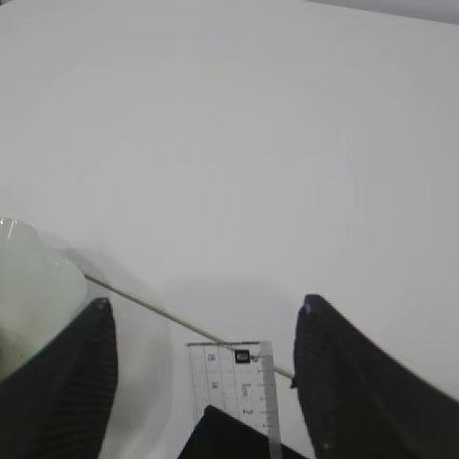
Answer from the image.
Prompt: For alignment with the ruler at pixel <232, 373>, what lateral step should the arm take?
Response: That's 1.0 centimetres to the right.

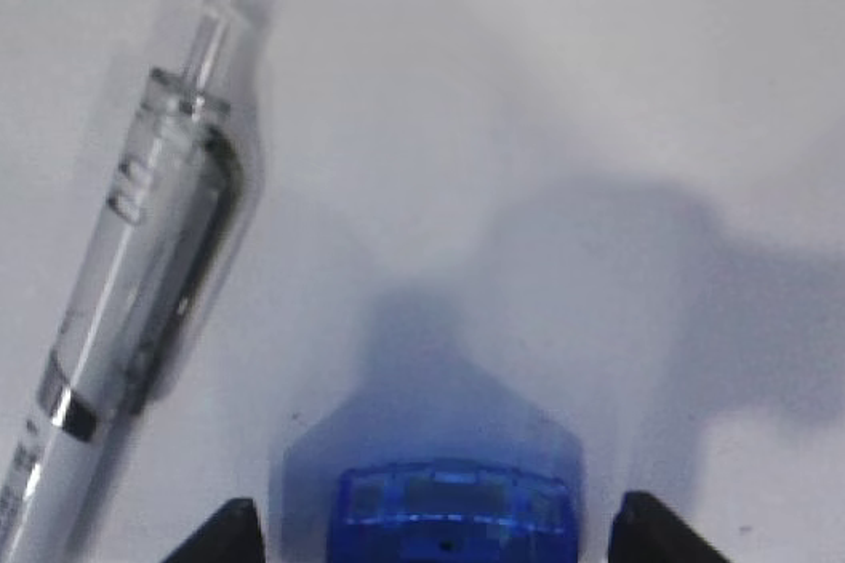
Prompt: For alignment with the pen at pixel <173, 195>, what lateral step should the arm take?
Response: That's 3.4 centimetres to the left.

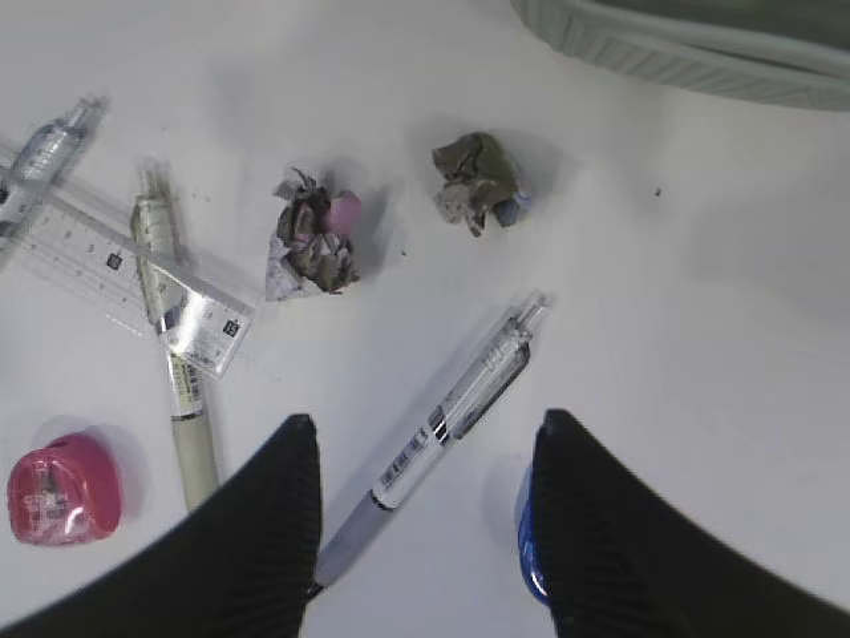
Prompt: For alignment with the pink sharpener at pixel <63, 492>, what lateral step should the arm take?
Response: That's 13.3 centimetres to the left.

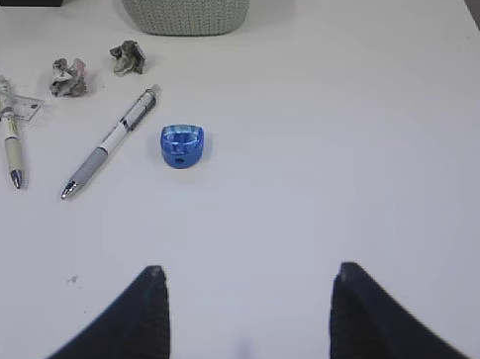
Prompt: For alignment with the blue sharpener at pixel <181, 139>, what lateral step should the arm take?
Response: That's 5.2 centimetres to the left.

